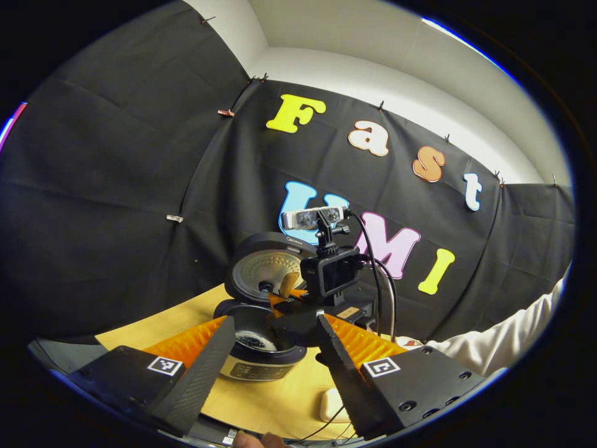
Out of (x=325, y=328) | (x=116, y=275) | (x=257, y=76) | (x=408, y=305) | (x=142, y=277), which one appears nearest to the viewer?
(x=325, y=328)

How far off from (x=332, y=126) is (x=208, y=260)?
1.12 m

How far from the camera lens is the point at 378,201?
1.00 meters

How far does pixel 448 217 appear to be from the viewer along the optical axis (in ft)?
3.09

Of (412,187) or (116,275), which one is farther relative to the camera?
(412,187)

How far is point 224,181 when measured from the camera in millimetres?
1050

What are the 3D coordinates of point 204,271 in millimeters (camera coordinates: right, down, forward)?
(-526, 306, 1018)

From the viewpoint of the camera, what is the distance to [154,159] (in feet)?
2.29

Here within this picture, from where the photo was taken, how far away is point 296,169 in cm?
103.9

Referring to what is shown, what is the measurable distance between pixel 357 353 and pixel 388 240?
1.00 metres

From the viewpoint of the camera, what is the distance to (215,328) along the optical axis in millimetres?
111

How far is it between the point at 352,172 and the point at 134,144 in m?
1.06

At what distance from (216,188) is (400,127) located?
1.19 m

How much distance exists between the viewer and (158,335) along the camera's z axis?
0.36 meters

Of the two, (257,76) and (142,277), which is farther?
(257,76)

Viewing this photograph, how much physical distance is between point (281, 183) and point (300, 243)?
0.66m

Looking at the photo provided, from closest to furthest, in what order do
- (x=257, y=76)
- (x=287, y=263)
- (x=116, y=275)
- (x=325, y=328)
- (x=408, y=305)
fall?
1. (x=325, y=328)
2. (x=287, y=263)
3. (x=116, y=275)
4. (x=408, y=305)
5. (x=257, y=76)

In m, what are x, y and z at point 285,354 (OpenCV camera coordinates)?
(-0.021, 0.324, 0.353)

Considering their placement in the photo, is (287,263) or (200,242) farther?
(200,242)

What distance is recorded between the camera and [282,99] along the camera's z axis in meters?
1.07

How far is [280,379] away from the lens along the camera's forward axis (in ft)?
1.26

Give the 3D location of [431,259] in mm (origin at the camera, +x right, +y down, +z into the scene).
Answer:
(760, 218, 942)

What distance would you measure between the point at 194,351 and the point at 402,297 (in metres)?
1.16
